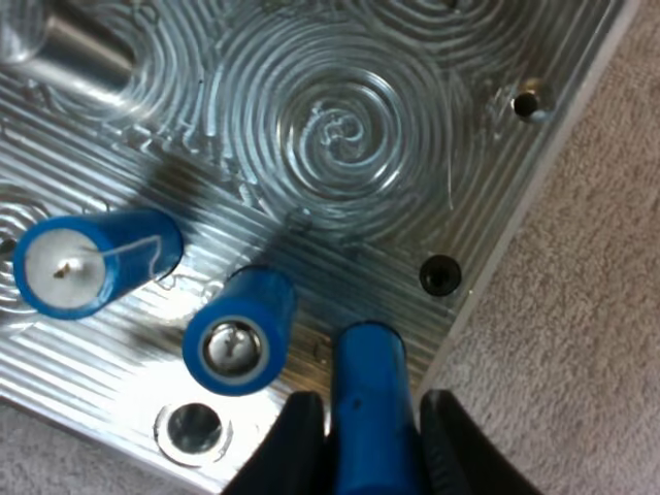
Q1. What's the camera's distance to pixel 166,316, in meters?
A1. 0.159

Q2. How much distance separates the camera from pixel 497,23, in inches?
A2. 6.0

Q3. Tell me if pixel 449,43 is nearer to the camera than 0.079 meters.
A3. no

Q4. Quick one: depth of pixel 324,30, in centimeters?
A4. 15.1

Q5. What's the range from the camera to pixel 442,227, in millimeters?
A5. 158

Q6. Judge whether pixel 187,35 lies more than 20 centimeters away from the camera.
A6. no

